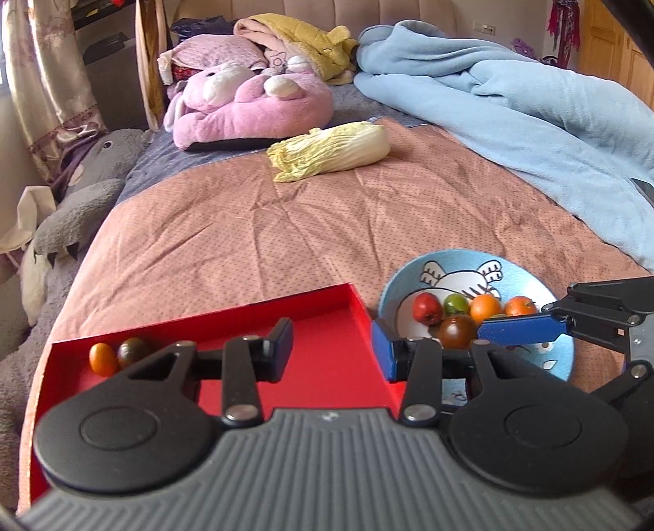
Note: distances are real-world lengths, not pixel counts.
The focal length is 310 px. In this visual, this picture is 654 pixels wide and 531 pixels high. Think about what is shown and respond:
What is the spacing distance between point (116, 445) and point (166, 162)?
69.5cm

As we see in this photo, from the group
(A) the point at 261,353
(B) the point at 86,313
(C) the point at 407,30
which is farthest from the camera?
(C) the point at 407,30

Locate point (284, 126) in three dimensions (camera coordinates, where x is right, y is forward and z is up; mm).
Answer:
(-89, 535, 235)

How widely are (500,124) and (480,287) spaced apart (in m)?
0.357

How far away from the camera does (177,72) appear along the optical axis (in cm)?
93.9

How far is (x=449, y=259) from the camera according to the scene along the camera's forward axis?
0.321m

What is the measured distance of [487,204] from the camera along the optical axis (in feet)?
1.356

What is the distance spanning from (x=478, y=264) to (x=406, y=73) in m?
0.728

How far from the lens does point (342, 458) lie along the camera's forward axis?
1.75 inches

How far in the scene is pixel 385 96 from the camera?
0.789m

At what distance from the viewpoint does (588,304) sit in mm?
128

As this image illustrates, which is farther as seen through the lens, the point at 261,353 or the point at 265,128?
the point at 265,128

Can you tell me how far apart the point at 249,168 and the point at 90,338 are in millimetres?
387

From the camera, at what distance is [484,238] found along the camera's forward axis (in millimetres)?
362

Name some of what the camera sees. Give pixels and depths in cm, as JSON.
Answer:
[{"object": "red tray", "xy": [327, 368], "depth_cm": 24.5}]

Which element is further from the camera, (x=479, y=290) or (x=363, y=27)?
(x=363, y=27)

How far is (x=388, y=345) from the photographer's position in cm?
11.2

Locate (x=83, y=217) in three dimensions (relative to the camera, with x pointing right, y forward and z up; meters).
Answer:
(-0.659, 0.604, 0.091)
